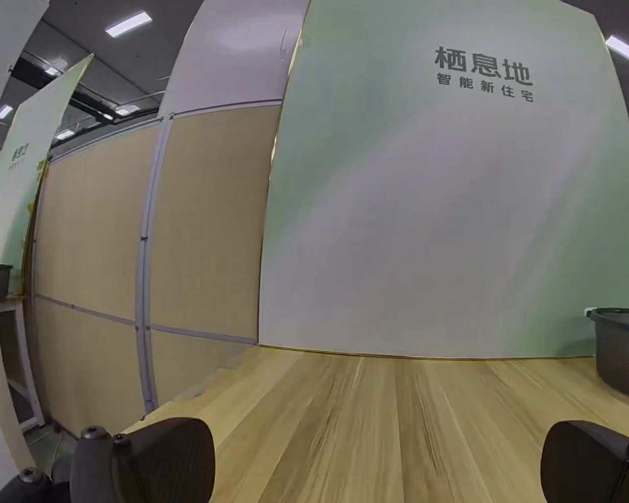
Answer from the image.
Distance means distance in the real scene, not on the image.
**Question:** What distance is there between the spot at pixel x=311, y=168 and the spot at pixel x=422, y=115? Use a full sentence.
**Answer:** A string stretched from the spot at pixel x=311, y=168 to the spot at pixel x=422, y=115 would measure 12.6 inches.

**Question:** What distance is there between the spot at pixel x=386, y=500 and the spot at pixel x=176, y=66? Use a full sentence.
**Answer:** A string stretched from the spot at pixel x=386, y=500 to the spot at pixel x=176, y=66 would measure 51.5 inches.

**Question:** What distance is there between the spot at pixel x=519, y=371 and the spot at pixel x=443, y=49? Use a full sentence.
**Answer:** A string stretched from the spot at pixel x=519, y=371 to the spot at pixel x=443, y=49 would measure 35.9 inches.

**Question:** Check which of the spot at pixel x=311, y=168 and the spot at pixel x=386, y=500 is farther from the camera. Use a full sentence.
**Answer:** Measured from the camera, the farther of the spot at pixel x=311, y=168 and the spot at pixel x=386, y=500 is the spot at pixel x=311, y=168.

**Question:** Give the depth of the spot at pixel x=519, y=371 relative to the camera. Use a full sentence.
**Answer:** From the lens, the spot at pixel x=519, y=371 is about 19.6 inches away.

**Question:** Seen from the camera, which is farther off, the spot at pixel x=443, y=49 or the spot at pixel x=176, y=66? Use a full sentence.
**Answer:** Of the two, the spot at pixel x=443, y=49 and the spot at pixel x=176, y=66, the farther is the spot at pixel x=176, y=66.

